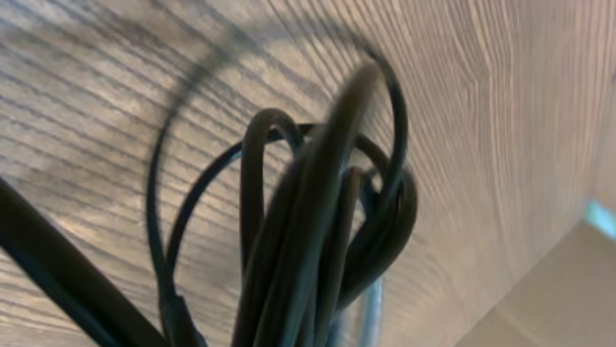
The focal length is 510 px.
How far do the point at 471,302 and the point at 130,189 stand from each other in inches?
26.14

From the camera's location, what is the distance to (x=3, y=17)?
0.148 meters

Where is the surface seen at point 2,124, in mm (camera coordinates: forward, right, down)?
(164, -103, -17)

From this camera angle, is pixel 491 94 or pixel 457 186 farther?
pixel 457 186

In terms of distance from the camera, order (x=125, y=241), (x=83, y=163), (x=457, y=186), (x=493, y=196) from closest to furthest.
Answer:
(x=83, y=163)
(x=125, y=241)
(x=457, y=186)
(x=493, y=196)

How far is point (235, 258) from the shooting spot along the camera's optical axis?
30.0 cm

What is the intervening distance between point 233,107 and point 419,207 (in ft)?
0.792

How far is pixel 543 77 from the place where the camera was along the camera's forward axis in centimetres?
43.5

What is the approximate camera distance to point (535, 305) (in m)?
0.895

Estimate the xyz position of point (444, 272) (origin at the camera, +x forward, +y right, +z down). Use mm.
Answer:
(585, 154, 114)

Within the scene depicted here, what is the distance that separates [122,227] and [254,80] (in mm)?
89

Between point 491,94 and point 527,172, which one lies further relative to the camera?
point 527,172

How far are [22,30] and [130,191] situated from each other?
0.084 m

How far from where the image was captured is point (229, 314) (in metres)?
0.332

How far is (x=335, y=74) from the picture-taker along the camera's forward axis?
0.862ft

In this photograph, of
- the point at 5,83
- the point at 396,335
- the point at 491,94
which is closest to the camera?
the point at 5,83

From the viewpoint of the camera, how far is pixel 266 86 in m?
0.236

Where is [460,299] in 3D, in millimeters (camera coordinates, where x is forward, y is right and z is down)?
(712, 210, 176)

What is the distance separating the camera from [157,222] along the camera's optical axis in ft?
0.781

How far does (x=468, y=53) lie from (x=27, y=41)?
0.263m

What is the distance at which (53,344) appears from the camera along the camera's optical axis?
24.0cm

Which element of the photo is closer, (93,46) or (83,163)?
(93,46)

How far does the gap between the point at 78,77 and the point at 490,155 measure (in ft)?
1.236
